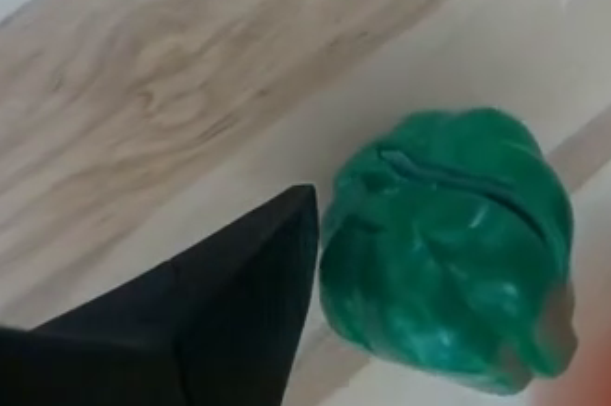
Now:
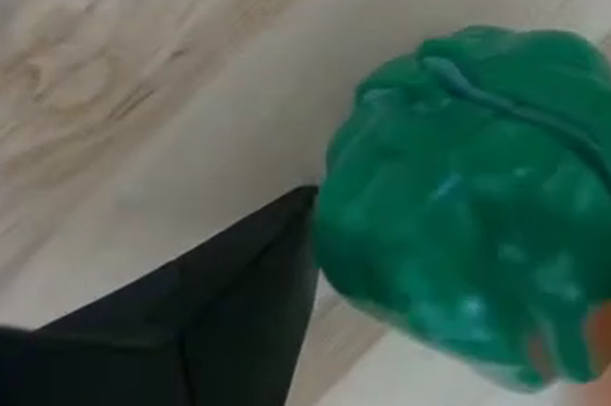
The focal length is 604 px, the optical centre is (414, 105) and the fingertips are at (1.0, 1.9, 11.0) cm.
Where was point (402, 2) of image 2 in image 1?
[439, 74]
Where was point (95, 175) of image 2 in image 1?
[181, 182]
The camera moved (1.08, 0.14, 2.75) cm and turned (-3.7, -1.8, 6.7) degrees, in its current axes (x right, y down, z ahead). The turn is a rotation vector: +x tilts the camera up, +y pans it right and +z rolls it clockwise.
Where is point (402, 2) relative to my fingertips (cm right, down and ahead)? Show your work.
In image 1: (439, 74)
Lens distortion: small
Corrected for the turn = (439, 74) rotated by (3.7, 1.8, -6.7) degrees = (452, 31)
Shift in x = 452 - 402 = 50 px
Pixels from centre = 452 - 414 = 38 px
Depth = (focal length * move right - pixels from centre * move ahead) / shift = (604 * 1.08 - 38 * 2.75) / 50 = (652.32 - 104.5) / 50 = 547.82 / 50 = 11.0 cm
Right of the camera = (x - centre x) * depth / focal length = (402 - 414) * 11.0 / 604 = -0.2 cm
Down from the camera = (y - centre y) * depth / focal length = (2 - 105) * 11.0 / 604 = -1.9 cm
From the fingertips = (right, down, depth) - fingertips = (-0.2, -1.9, 11.0) - (1.0, 1.9, 11.0) = (-1.2, -3.8, 0.0) cm
Between the fingers? no
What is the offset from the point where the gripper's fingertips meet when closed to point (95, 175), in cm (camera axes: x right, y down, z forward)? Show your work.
In image 1: (181, 182)
Lens distortion: small
Corrected for the turn = (181, 182) rotated by (3.7, 1.8, -6.7) degrees = (212, 167)
Shift in x = 212 - 95 = 117 px
Pixels from centre = 212 - 414 = -202 px
Depth = (focal length * move right - pixels from centre * move ahead) / shift = (604 * 1.08 - (-202) * 2.75) / 117 = (652.32 - (-555.5)) / 117 = 1207.82 / 117 = 10.3 cm
Right of the camera = (x - centre x) * depth / focal length = (95 - 414) * 10.3 / 604 = -5.4 cm
Down from the camera = (y - centre y) * depth / focal length = (175 - 105) * 10.3 / 604 = 1.2 cm
From the fingertips = (right, down, depth) - fingertips = (-5.4, 1.2, 10.3) - (1.0, 1.9, 11.0) = (-6.4, -0.7, -0.7) cm
Between the fingers? no
